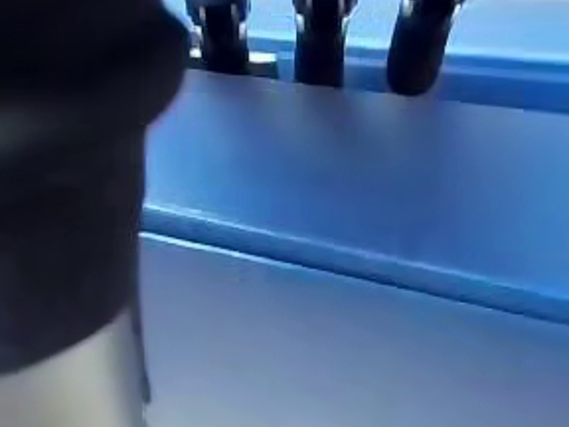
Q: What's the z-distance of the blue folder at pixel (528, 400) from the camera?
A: around 128 millimetres
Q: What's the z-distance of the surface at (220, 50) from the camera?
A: around 161 millimetres
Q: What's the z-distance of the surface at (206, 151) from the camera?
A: around 133 millimetres
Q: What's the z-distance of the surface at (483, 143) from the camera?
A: around 137 millimetres
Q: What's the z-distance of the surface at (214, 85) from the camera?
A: around 149 millimetres
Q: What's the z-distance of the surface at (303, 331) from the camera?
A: around 131 millimetres
